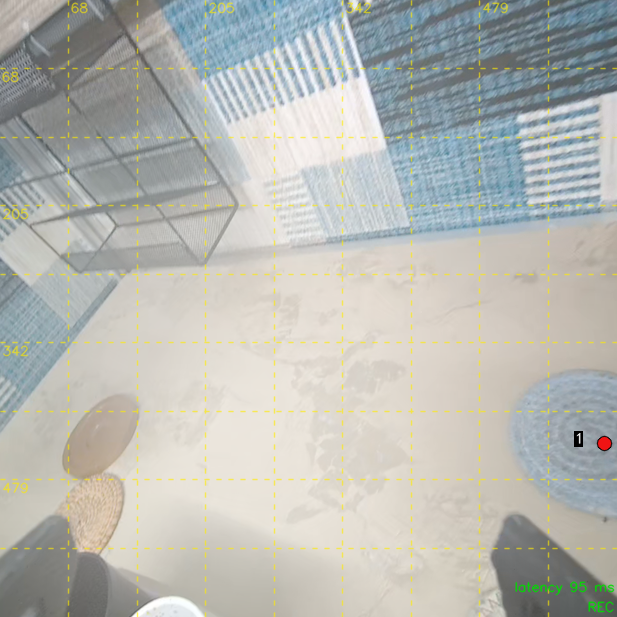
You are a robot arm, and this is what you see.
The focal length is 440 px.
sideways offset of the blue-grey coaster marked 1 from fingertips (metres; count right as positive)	+0.227
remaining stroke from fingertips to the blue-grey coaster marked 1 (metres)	0.165
